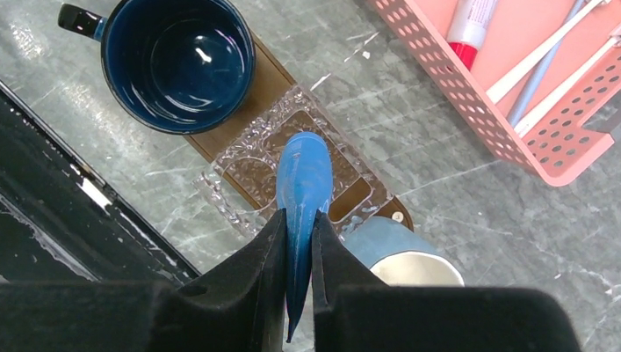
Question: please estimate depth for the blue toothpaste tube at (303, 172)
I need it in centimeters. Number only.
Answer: 16.1

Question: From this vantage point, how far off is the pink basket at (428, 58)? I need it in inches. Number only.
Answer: 12.7

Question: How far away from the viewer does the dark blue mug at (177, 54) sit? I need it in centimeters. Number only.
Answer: 29.8

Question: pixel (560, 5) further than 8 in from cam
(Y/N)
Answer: Y.

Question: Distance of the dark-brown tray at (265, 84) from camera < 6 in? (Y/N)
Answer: N.

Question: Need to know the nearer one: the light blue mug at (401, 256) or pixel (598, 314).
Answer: light blue mug at (401, 256)

